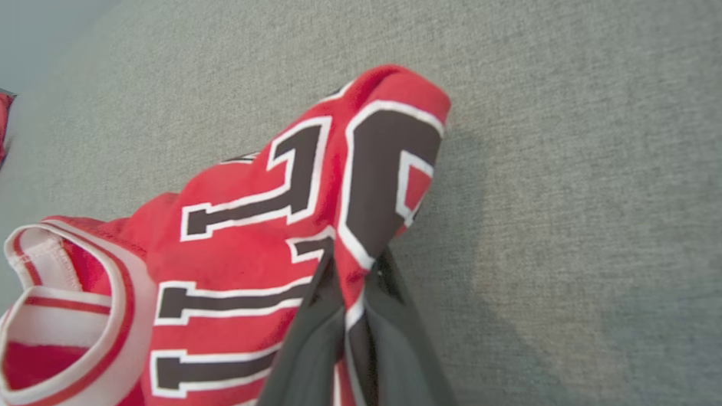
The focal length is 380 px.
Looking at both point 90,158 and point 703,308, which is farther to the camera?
point 90,158

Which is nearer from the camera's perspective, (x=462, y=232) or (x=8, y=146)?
(x=462, y=232)

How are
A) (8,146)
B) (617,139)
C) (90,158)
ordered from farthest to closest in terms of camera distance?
1. (8,146)
2. (90,158)
3. (617,139)

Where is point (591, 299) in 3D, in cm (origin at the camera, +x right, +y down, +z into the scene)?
(6.8, 2.9, 11.3)

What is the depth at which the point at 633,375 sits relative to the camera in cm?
10.5

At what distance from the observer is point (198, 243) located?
0.397ft

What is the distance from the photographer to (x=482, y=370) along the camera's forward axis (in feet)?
0.41

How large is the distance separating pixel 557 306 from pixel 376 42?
12.7cm

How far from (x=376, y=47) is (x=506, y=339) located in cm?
12.8

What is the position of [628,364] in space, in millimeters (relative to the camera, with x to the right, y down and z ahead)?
(75, 45, 106)

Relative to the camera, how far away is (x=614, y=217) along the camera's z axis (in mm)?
115

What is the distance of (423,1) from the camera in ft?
0.54

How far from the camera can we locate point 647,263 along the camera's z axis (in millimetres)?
109

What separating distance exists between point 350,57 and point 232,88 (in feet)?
0.25

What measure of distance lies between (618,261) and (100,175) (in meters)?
0.31

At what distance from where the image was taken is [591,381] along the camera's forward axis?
10.9 centimetres

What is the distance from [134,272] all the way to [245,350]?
0.221 ft

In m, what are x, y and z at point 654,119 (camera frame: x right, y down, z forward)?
(0.087, -0.025, 0.116)

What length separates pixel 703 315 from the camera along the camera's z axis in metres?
0.10

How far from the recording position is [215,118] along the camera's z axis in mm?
214

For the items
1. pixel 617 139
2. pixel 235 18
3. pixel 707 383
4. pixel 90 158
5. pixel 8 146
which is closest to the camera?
pixel 707 383

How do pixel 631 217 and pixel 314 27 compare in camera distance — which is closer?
pixel 631 217

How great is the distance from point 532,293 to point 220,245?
100 mm
